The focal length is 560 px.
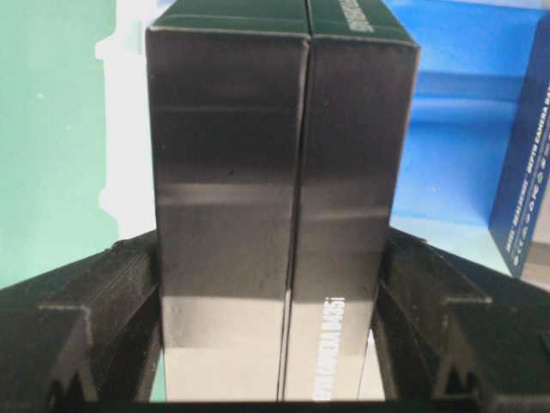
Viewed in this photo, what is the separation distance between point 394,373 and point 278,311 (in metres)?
0.029

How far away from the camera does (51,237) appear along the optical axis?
46.1cm

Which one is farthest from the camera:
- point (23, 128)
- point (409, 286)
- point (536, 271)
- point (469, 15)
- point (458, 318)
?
point (23, 128)

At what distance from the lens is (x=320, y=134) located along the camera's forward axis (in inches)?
4.11

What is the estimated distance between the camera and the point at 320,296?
0.409ft

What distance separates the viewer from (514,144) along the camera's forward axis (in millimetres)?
361

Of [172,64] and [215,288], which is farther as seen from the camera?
[215,288]

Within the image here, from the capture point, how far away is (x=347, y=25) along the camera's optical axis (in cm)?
10.4

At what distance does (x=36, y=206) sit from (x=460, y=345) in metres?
0.427

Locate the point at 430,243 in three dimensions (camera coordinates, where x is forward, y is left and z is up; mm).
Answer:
(413, -118, -21)

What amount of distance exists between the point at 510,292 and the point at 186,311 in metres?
0.068

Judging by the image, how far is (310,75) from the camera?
0.322 feet

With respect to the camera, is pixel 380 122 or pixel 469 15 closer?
pixel 380 122

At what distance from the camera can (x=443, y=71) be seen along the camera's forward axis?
0.367 meters

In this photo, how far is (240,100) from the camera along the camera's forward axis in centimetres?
10.0

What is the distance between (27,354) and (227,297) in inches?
2.00

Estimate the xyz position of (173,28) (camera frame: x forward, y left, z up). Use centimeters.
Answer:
(9.4, 1.7, 3.1)

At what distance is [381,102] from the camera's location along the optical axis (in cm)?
10.1

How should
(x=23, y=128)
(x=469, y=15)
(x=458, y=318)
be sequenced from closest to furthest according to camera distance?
1. (x=458, y=318)
2. (x=469, y=15)
3. (x=23, y=128)

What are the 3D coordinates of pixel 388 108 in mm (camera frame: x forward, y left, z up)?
(102, -21, 19)

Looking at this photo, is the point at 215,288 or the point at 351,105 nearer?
the point at 351,105

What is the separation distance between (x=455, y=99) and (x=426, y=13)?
0.059 m

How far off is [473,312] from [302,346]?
52mm
